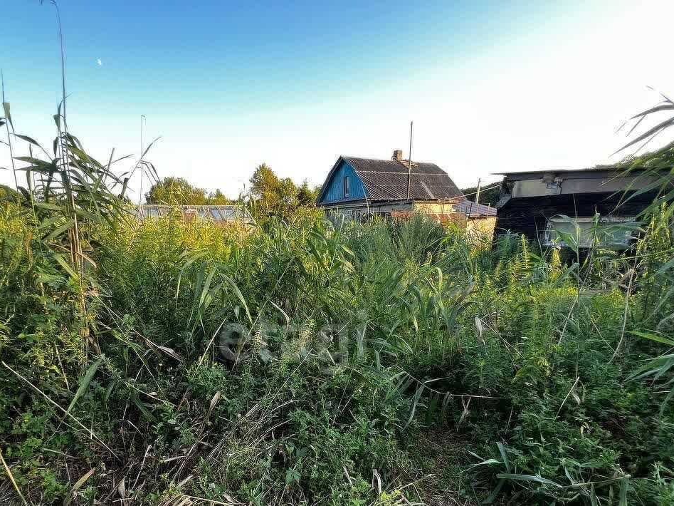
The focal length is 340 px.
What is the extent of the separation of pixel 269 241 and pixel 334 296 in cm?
54

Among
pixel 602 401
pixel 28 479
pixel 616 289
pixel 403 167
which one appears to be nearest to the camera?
pixel 28 479

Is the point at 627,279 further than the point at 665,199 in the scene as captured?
Yes

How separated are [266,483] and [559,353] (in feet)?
5.46

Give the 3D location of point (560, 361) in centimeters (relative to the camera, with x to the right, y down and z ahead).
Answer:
(118, 59, 204)

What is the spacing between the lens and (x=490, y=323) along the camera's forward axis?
244 centimetres

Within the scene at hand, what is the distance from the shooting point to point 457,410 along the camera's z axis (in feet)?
7.03

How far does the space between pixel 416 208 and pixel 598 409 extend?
226 inches

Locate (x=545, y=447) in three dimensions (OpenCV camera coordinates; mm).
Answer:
(945, 902, 1732)

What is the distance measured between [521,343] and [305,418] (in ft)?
4.42

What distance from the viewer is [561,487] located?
5.13 ft

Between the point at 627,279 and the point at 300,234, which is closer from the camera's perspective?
the point at 300,234

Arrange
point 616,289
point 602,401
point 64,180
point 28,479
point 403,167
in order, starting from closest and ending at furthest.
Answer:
point 28,479 → point 64,180 → point 602,401 → point 616,289 → point 403,167

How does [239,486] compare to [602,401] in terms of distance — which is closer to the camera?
[239,486]

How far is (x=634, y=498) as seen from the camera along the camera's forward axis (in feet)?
5.10

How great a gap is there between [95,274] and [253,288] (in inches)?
34.2

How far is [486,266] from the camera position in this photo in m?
4.21

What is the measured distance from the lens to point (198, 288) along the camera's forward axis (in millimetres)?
1601

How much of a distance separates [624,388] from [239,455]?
1.96m

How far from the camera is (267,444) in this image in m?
1.59

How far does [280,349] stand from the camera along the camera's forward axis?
6.03ft

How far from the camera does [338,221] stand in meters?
3.23

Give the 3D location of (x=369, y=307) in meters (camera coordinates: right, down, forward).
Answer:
(0.19, 0.35, 2.25)
